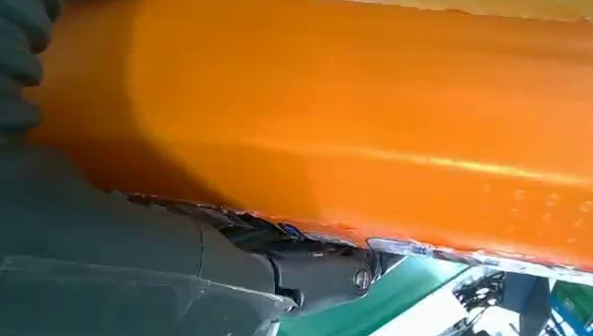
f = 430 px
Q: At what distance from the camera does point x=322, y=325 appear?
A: Approximately 63.4 centimeters
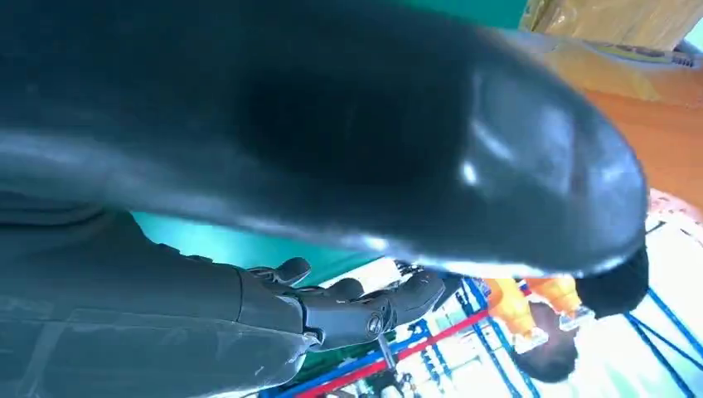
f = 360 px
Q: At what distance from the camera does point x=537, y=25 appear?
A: Approximately 35.1 centimeters
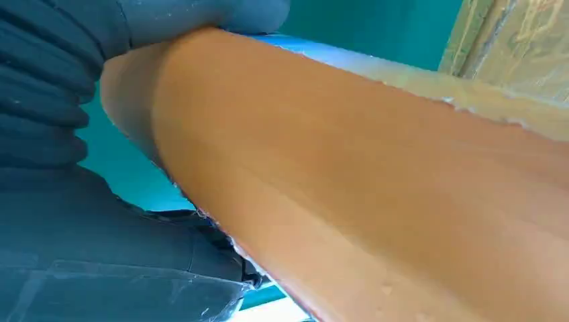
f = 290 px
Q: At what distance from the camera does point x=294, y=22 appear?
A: Approximately 21.1 centimeters
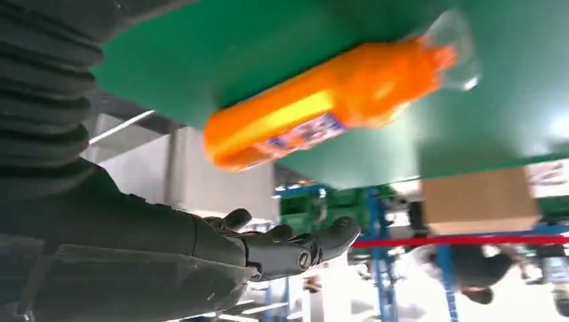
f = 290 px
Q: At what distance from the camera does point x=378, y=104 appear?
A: Approximately 24.3 centimeters
